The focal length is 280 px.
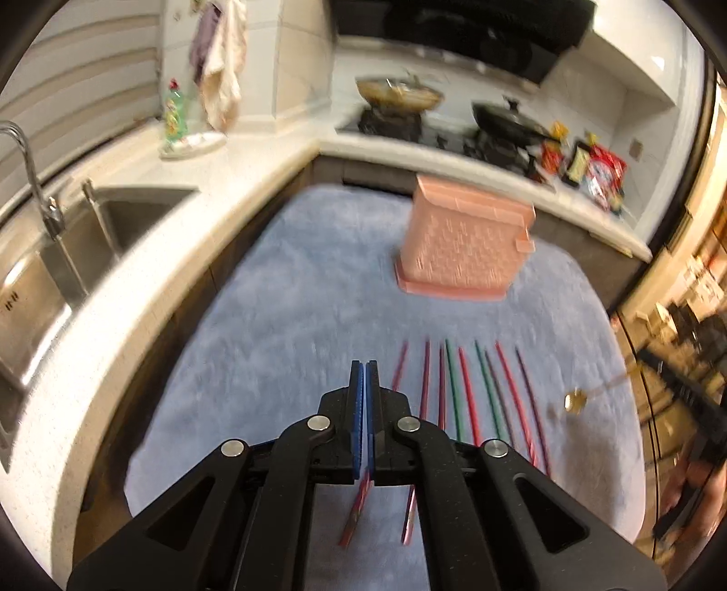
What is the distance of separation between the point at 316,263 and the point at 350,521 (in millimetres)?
338

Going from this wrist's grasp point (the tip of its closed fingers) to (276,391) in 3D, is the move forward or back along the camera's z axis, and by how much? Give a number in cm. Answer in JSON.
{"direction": "forward", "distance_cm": 13.8}

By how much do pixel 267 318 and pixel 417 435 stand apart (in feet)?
0.955

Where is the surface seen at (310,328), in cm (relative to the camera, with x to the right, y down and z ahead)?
(-6.5, 4.0, 33.0)

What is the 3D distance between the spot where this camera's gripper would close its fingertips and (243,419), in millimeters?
185

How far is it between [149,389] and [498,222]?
480 millimetres

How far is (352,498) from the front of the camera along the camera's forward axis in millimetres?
206

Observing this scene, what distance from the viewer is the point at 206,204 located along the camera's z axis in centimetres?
39.6

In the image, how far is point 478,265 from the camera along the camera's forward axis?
36.5 centimetres

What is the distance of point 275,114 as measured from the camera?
0.662 metres

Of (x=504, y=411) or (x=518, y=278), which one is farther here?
(x=518, y=278)

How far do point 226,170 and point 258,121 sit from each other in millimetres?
305

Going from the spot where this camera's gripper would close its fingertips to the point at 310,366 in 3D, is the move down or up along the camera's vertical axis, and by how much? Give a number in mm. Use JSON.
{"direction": "down", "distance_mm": 43}

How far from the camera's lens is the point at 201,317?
1.219ft

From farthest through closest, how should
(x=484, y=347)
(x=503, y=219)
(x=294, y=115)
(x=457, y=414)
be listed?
(x=294, y=115) → (x=484, y=347) → (x=503, y=219) → (x=457, y=414)

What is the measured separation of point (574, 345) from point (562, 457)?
0.668 feet

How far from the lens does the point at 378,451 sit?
70mm

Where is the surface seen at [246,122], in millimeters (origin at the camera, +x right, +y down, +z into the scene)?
(-355, -520, 671)

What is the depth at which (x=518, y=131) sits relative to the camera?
71.4 centimetres

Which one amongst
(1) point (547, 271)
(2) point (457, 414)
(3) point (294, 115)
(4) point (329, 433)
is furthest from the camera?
(3) point (294, 115)

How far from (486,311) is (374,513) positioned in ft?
1.035

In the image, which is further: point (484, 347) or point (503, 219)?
point (484, 347)

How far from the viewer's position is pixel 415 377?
30.4 cm

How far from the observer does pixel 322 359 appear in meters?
0.304

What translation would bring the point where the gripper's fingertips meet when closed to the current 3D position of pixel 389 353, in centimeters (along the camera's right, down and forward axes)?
(3.0, 3.4, 19.1)

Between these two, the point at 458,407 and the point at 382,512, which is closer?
the point at 382,512

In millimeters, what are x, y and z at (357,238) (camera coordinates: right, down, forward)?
(-11, -95, 469)
